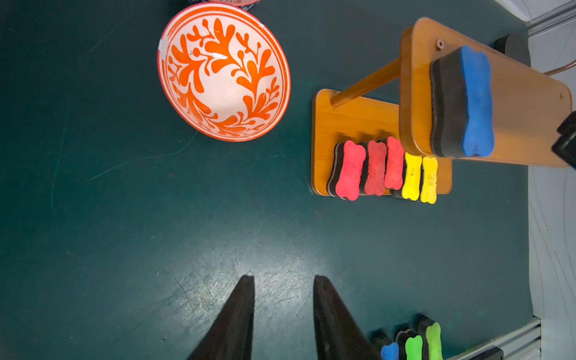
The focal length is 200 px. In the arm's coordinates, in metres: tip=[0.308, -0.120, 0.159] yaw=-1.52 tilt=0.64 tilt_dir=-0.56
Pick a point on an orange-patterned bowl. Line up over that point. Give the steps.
Orange-patterned bowl: at (223, 64)
Spot straight below the gripper: (233, 225)
Offset right in the image ≈ -0.016 m
Offset up in the image ≈ 0.164 m
Image right, in the arm's axes = (cos(yaw), sin(yaw)) = (cos(-1.52), sin(-1.52)) = (0.051, -0.999)
Image up, in the arm's axes = (-sin(yaw), cos(yaw)) = (0.999, 0.051)
Move = offset right · image right + offset up · image up = -0.016 · (0.051, -0.999) + 0.164 · (0.999, 0.051) = (0.163, 0.024) m
New position = tip + move = (0.308, -0.120) + (0.163, 0.024) = (0.471, -0.096) m
Length of the move = √(0.163² + 0.024²) = 0.165 m
Lined up already (within 0.02 m)? 0.165 ≥ 0.02, so no
